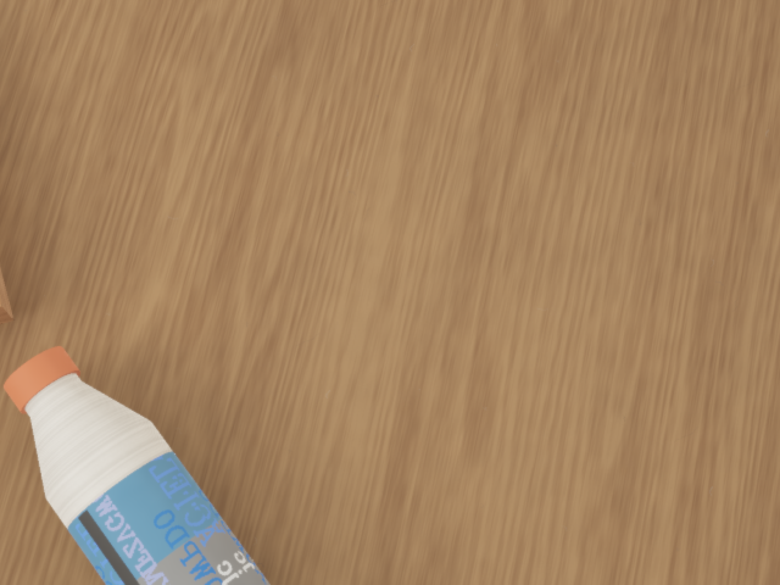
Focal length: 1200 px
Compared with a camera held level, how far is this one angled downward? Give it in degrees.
74 deg
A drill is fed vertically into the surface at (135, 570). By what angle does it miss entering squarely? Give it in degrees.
29 deg
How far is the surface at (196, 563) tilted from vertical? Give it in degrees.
72 deg
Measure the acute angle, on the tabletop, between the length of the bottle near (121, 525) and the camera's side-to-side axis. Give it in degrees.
52 deg
